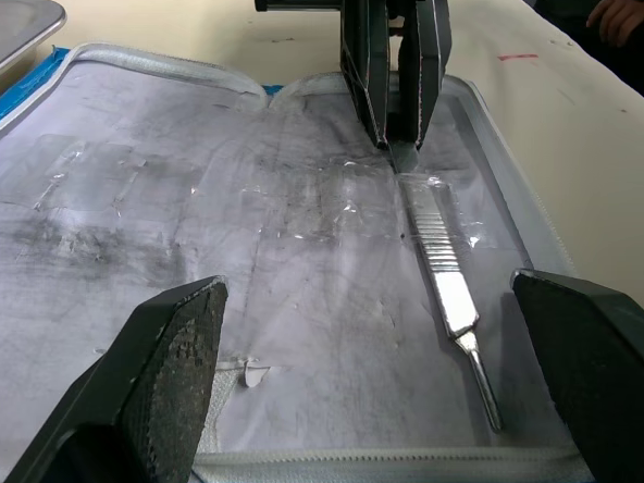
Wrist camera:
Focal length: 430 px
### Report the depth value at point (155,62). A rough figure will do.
About 17 cm.

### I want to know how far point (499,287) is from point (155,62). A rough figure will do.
About 15 cm.

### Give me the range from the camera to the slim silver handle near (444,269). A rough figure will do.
About 10 cm.

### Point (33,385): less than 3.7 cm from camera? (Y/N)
N.

